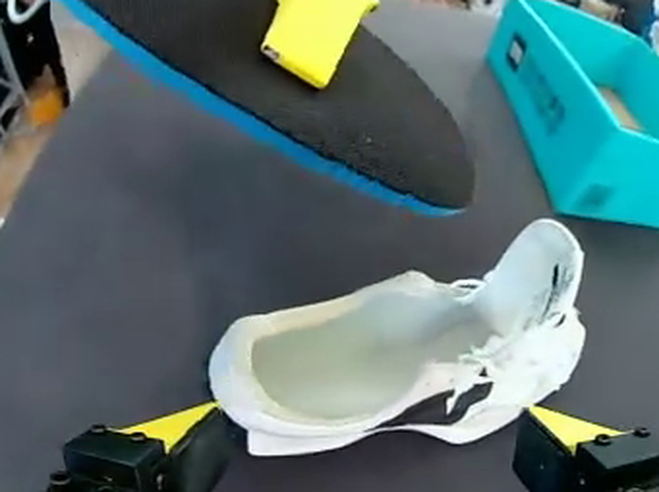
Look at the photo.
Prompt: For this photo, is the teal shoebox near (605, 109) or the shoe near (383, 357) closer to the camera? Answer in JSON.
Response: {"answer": "shoe"}

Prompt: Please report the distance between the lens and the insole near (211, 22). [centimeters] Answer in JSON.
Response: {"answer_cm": 8.9}

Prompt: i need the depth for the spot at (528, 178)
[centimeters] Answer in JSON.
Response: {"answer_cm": 45.1}

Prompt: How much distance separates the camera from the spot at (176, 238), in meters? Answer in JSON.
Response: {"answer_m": 0.366}

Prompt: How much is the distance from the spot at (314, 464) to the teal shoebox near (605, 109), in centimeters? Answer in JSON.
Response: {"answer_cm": 41.9}

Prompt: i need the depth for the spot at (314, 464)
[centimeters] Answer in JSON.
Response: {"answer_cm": 26.6}

